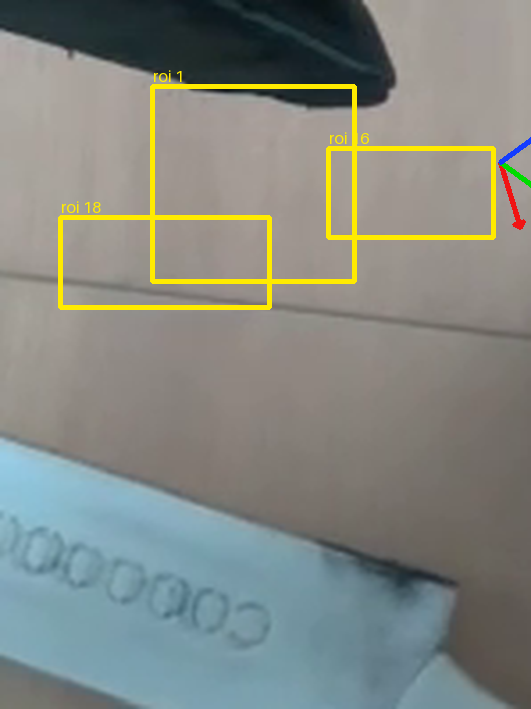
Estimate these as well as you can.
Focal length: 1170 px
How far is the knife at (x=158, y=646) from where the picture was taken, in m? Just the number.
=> 0.219
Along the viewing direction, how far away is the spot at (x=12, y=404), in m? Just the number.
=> 0.231
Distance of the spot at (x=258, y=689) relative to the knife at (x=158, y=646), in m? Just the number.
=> 0.021
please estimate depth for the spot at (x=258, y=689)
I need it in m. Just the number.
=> 0.219
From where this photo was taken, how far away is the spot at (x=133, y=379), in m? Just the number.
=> 0.236
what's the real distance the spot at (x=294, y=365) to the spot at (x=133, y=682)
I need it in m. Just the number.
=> 0.071
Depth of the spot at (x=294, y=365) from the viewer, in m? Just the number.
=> 0.241
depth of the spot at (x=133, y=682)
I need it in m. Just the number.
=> 0.217
